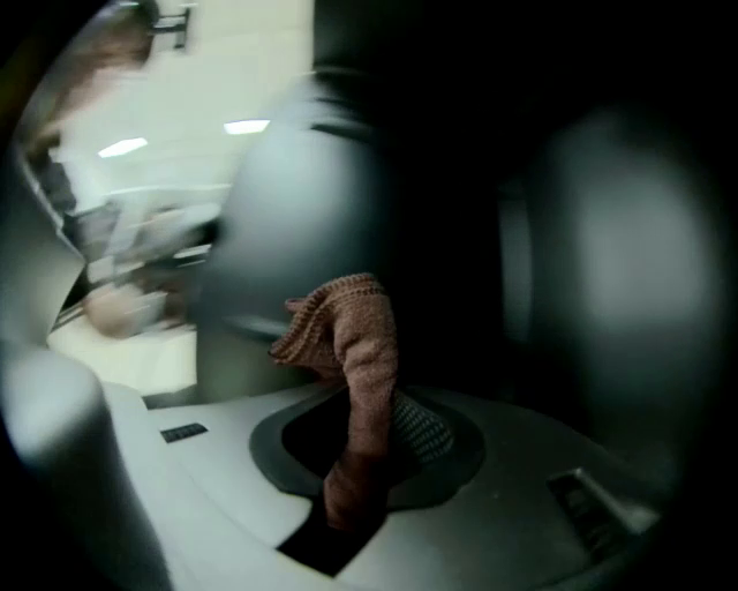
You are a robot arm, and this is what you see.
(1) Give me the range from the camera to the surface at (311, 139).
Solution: 5.2 inches
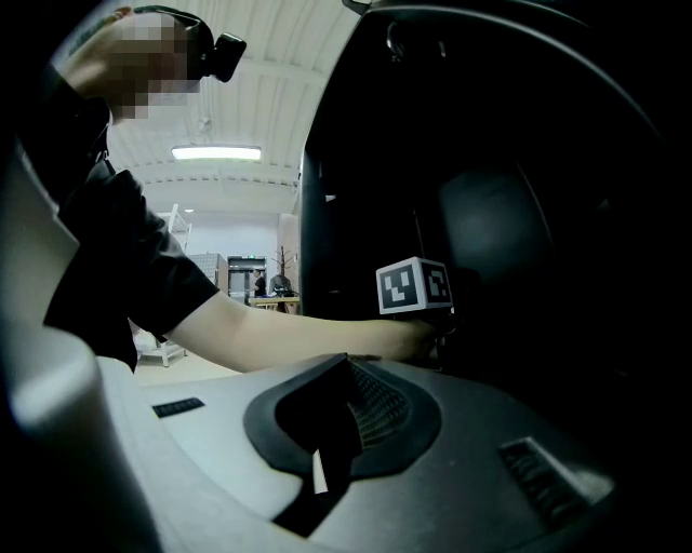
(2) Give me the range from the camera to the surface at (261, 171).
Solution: 87.1 inches
